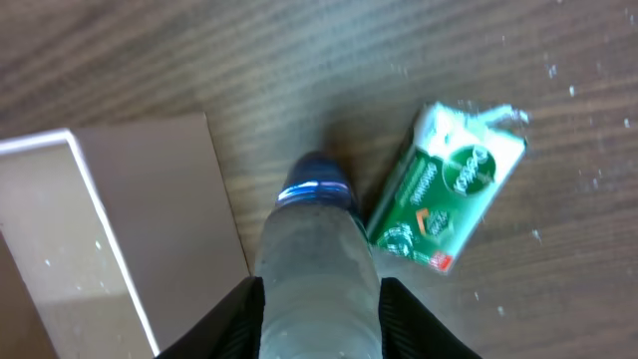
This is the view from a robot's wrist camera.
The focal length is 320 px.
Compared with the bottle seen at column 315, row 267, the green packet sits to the right in the photo.
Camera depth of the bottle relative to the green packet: closer.
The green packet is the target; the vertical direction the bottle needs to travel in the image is up.
